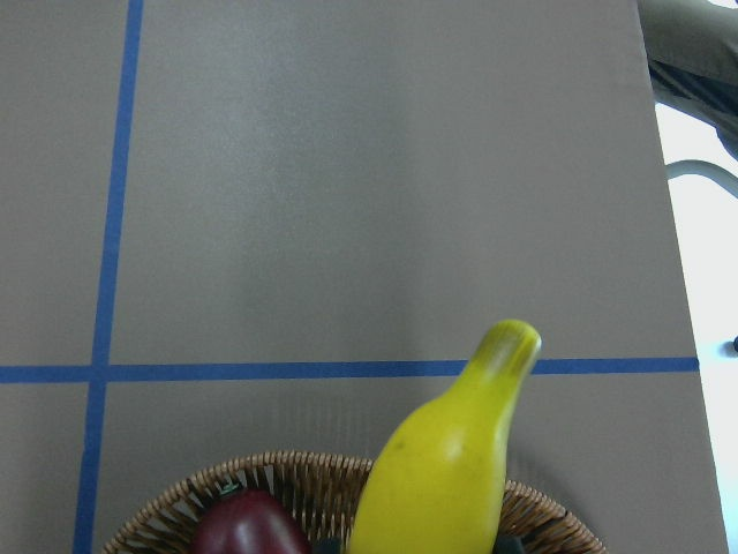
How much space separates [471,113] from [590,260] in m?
0.140

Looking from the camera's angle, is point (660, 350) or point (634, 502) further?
point (660, 350)

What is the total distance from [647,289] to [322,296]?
0.775ft

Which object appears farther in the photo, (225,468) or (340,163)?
(340,163)

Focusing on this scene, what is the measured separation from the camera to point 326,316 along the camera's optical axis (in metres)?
0.350

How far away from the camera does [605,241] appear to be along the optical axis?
39.1cm

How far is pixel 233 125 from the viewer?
1.220ft

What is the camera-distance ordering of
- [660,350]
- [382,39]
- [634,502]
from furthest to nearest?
[382,39] > [660,350] > [634,502]

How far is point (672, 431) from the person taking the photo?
364mm

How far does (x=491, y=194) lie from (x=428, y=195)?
0.048 m

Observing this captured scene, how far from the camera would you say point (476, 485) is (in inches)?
5.30

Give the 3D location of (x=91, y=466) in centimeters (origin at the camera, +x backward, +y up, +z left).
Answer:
(-31.0, -11.2, 16.2)

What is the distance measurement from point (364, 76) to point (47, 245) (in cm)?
24.5

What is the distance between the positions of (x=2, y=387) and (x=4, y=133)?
0.541ft

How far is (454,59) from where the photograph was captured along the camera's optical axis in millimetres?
410

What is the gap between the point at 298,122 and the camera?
0.379m

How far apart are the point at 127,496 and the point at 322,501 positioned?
114mm

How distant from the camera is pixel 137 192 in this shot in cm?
35.1

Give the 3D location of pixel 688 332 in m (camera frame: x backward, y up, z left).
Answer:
(-0.384, -0.042, -0.231)

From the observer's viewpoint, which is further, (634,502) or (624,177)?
(624,177)

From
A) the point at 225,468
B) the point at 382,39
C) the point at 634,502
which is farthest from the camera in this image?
the point at 382,39

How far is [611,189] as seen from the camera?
40.2cm

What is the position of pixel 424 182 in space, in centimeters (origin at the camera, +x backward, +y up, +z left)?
(-38.2, 6.6, -4.0)
